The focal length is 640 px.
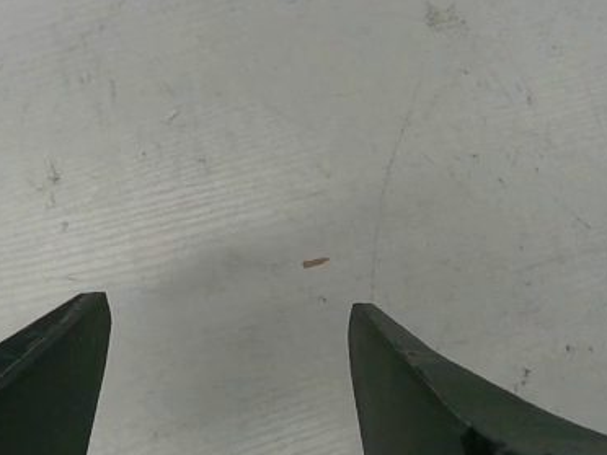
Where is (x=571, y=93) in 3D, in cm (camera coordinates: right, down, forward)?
(12.7, -6.4, 31.7)

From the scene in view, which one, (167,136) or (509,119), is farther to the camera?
(509,119)

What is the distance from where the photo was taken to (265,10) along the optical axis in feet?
0.97

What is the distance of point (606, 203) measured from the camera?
318 millimetres

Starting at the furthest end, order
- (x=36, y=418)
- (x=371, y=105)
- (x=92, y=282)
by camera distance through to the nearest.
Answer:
(x=371, y=105)
(x=92, y=282)
(x=36, y=418)

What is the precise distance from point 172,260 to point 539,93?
19.0 centimetres

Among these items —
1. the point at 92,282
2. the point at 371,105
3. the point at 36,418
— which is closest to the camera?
the point at 36,418

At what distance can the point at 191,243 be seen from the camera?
0.950 ft

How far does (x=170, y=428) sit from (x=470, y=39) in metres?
0.23

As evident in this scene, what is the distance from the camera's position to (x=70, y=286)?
281 millimetres

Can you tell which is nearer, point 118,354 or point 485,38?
point 118,354

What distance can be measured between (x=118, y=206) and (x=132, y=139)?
31mm

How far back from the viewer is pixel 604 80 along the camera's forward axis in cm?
32.0

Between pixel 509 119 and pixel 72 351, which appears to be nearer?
pixel 72 351

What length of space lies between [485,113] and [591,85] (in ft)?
0.18

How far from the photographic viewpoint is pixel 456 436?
7.5 centimetres

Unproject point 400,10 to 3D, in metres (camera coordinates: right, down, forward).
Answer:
(0.045, -0.101, 0.306)

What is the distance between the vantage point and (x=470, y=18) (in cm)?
31.1

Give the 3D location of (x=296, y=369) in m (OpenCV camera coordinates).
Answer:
(-0.004, 0.065, 0.295)

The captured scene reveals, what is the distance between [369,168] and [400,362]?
20.6 centimetres

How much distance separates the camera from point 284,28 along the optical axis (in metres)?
0.30

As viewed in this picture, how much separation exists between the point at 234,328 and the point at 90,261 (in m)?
0.07

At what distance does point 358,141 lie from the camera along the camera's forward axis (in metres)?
0.30
